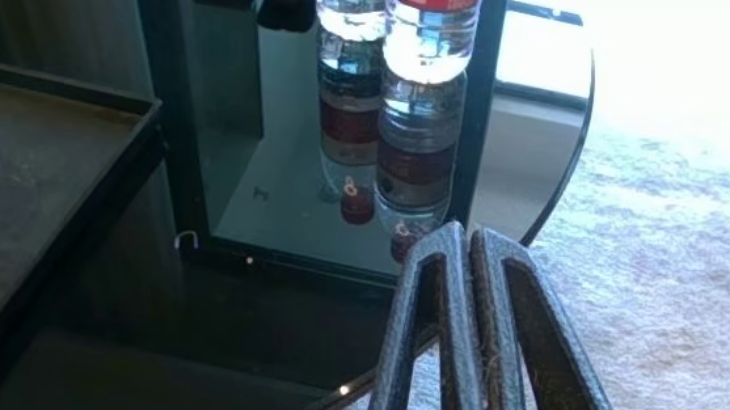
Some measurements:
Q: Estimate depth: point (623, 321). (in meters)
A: 1.045m
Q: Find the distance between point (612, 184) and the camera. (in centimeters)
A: 123.9cm
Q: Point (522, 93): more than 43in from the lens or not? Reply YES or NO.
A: NO
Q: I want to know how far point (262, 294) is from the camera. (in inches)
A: 18.7in
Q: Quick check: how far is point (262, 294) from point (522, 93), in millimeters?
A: 265mm
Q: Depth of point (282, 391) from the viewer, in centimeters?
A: 42.9cm
